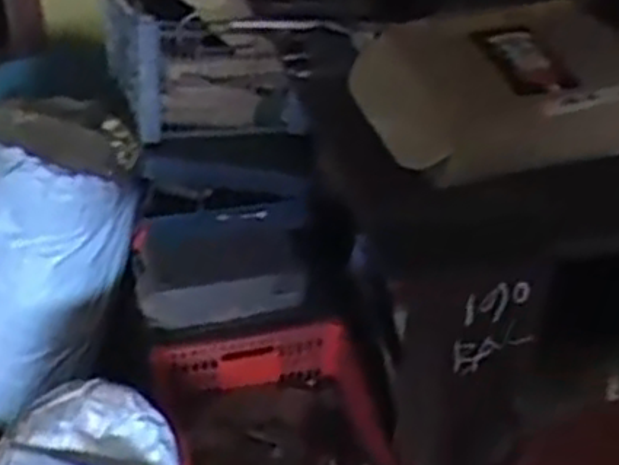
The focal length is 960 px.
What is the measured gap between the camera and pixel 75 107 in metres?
1.655

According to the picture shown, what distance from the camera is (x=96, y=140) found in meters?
1.559

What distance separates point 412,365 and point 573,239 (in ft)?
1.278

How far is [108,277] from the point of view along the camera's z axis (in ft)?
4.989

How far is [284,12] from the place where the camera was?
4.118 ft

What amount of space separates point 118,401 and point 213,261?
10.65 inches

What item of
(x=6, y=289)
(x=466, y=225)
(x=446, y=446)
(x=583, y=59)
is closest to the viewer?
(x=466, y=225)

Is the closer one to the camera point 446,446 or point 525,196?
point 525,196

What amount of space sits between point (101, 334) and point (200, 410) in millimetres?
212

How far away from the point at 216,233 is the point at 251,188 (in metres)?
0.100

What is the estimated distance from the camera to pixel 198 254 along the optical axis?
1.460 meters

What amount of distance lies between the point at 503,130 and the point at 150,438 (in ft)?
2.123

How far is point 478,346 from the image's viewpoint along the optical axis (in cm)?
109.2

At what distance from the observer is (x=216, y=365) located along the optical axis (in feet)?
4.953

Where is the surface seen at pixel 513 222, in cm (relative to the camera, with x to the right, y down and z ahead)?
(20.8, -1.0, 98.4)

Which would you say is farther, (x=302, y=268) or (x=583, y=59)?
(x=302, y=268)

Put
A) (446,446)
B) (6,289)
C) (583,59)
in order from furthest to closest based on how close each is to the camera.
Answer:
1. (6,289)
2. (446,446)
3. (583,59)

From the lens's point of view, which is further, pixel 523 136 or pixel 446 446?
pixel 446 446

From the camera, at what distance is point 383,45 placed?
1069 mm

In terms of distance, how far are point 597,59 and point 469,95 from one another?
17.1 centimetres

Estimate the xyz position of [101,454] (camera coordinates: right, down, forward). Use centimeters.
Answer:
(-28.0, 29.8, 128.0)

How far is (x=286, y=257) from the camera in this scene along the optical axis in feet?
4.950

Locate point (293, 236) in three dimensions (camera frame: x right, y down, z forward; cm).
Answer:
(-2.5, 0.7, 151.4)
